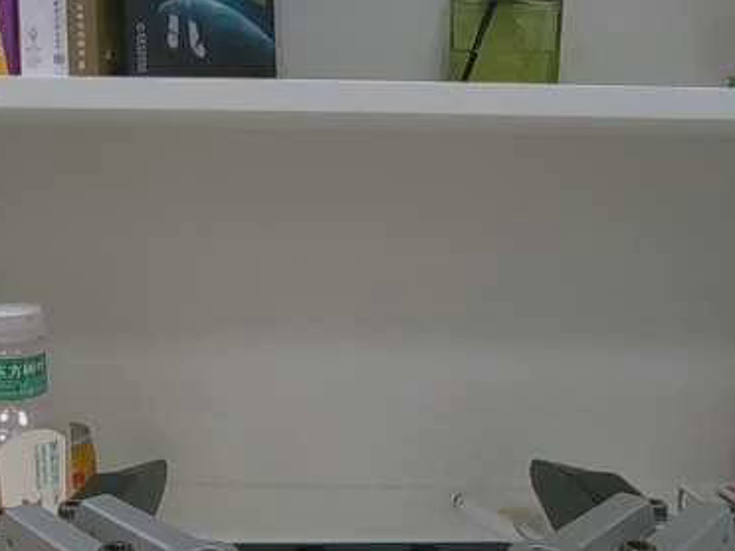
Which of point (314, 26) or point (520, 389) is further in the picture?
point (520, 389)

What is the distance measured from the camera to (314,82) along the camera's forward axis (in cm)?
43.0

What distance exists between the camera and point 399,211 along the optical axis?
0.67m

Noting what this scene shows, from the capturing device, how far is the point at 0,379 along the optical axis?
0.46m

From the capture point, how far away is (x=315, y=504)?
0.67 m

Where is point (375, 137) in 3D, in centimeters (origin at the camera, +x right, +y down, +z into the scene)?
(0.6, -11.5, 66.0)

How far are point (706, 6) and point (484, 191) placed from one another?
0.24 metres

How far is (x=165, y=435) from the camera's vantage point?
2.246ft

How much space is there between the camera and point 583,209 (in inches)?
26.91

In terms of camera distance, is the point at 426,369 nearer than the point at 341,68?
No

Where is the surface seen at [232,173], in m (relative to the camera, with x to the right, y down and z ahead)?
(-0.115, -0.086, 0.655)

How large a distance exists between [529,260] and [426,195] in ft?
0.35

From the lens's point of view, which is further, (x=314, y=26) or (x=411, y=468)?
(x=411, y=468)

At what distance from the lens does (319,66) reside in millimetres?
648

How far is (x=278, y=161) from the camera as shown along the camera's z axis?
657 mm

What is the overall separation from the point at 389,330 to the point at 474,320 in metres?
0.07

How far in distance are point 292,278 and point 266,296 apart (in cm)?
2.7

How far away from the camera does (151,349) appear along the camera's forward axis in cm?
67.2

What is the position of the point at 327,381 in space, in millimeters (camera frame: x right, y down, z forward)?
(-36, 95, 688)

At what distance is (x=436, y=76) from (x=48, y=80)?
0.24m

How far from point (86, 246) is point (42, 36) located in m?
0.23
